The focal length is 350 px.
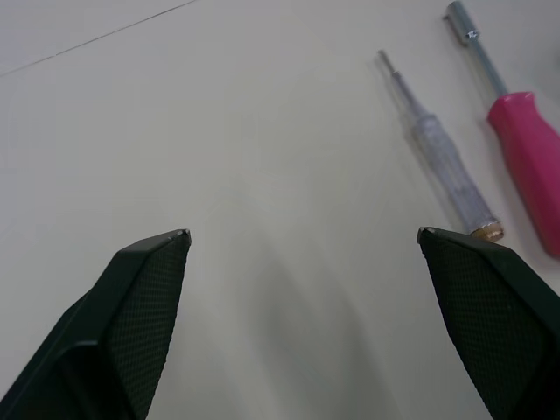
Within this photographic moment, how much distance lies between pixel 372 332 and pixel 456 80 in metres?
0.15

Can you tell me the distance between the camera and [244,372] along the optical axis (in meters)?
0.14

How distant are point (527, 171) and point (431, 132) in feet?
0.16

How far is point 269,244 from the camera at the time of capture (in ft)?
0.54

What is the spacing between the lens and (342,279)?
0.503 feet

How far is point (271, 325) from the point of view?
0.15 m

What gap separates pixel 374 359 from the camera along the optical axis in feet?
0.45

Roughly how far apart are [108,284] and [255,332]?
9.4 cm

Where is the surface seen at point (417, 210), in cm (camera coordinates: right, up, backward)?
(6.8, 0.1, -16.4)

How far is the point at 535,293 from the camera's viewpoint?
0.06 meters

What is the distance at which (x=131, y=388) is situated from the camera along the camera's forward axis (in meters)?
0.06

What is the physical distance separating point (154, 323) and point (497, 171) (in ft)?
0.56

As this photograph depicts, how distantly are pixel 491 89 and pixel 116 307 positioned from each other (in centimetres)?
21.5

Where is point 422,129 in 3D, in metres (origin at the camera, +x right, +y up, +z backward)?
(0.078, 0.045, -0.183)

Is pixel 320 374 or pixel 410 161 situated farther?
pixel 410 161

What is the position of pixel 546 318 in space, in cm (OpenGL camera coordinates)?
(4.5, -1.7, -5.6)

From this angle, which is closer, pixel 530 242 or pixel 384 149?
pixel 530 242

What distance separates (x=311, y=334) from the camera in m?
0.14

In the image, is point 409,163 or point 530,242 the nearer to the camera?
point 530,242

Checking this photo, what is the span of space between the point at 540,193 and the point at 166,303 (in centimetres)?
16.1

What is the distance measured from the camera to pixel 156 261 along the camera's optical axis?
75 mm
